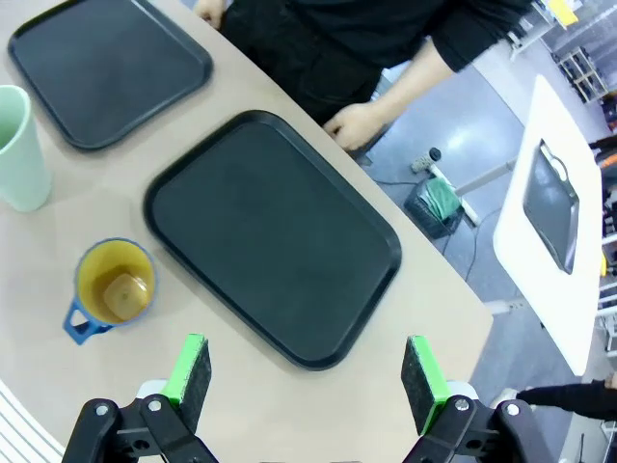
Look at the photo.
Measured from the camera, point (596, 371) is 95 inches away.
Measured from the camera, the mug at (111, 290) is 14 inches away.
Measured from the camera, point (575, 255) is 34 inches away.
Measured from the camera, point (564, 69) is 149 inches away.
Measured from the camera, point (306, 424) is 16 inches away.
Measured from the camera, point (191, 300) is 16 inches away.
